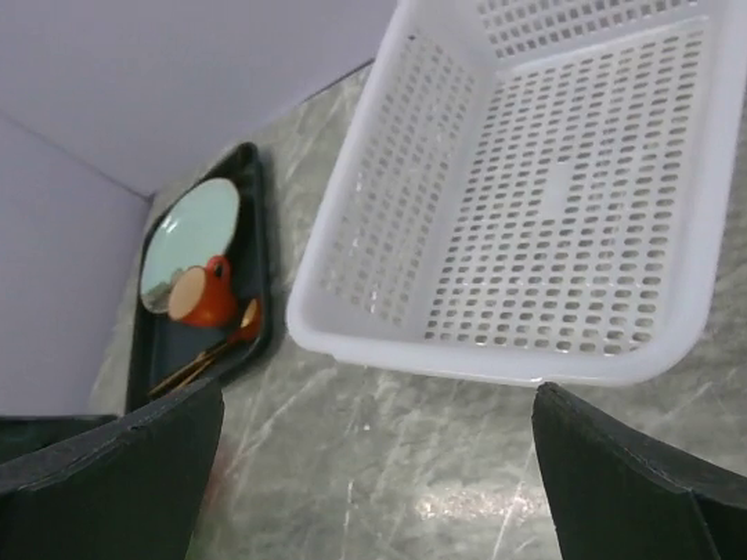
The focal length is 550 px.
Would you say the orange cup is wider than 0.15 m? No.
